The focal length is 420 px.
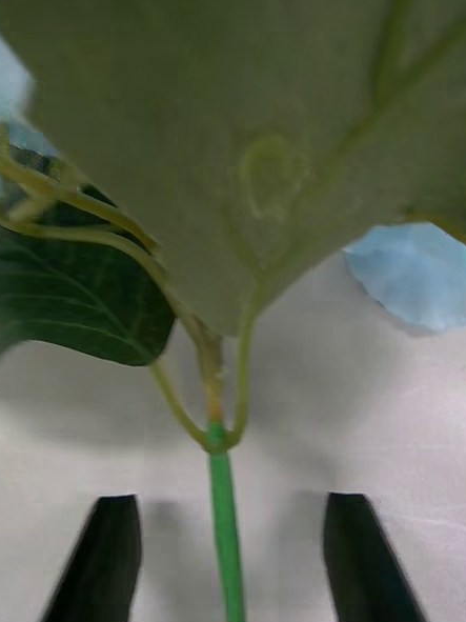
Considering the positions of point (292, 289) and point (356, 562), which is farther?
point (292, 289)

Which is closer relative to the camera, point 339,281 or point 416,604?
point 416,604

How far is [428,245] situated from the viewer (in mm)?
105

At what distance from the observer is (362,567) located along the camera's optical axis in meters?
0.084

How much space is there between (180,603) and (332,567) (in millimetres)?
41

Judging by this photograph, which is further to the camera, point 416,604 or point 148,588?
point 148,588

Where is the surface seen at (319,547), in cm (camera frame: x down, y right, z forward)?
(5.9, 2.1, 10.4)

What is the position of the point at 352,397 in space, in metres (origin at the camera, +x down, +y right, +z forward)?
(0.022, 0.030, 0.105)

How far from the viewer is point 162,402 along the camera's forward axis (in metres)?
0.110

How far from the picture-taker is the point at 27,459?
0.114 m

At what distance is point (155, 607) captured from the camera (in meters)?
0.107

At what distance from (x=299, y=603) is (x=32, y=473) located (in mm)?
78

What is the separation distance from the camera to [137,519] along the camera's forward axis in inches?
4.20

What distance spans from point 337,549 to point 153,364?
63 millimetres

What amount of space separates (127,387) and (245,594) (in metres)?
0.060

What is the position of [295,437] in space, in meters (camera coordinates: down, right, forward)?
(0.032, 0.016, 0.106)

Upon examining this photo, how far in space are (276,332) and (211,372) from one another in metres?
0.020

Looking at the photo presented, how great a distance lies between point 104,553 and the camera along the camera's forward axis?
3.45 inches

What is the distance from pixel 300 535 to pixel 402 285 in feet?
0.223

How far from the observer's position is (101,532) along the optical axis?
9.3 centimetres

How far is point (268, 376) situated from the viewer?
10.8cm
